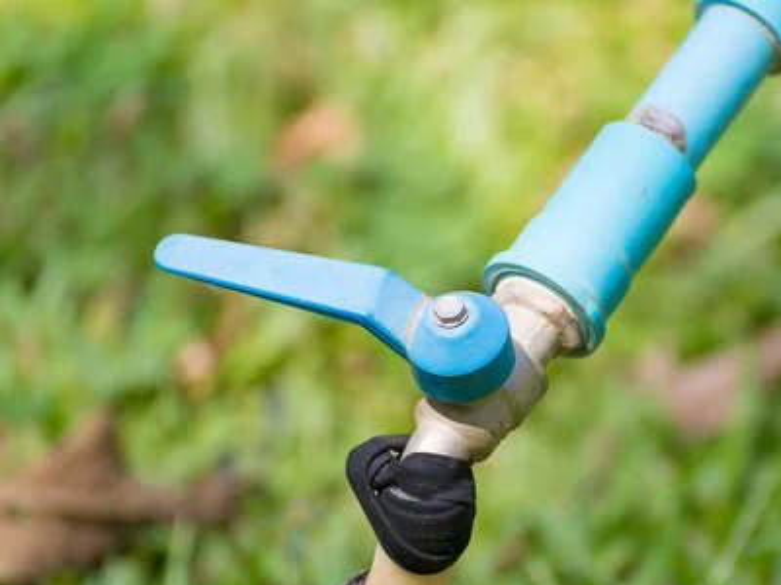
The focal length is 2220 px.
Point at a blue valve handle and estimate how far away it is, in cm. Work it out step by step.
Pixel: (369, 307)
Edges: (163, 240), (510, 361)
Apparent span = sqrt((510 - 163)^2 + (361 - 240)^2) = 367 px
Physical span: about 8.6 cm
Depth = focal length * physical span / apparent span = 2220 * 8.6 / 367 = 52.0 cm
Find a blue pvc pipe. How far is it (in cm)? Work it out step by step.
Pixel: (602, 225)
Edges: (553, 289), (666, 139)
Apparent span = sqrt((666 - 553)^2 + (289 - 139)^2) = 188 px
Physical span: about 4.6 cm
Depth = focal length * physical span / apparent span = 2220 * 4.6 / 188 = 54.3 cm
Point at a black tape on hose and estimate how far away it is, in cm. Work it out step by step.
Pixel: (414, 502)
Edges: (364, 443), (461, 554)
Apparent span = sqrt((461 - 364)^2 + (554 - 443)^2) = 147 px
Physical span: about 3.4 cm
Depth = focal length * physical span / apparent span = 2220 * 3.4 / 147 = 51.3 cm
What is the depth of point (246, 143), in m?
0.979
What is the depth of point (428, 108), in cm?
101.5
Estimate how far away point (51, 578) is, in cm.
76.4
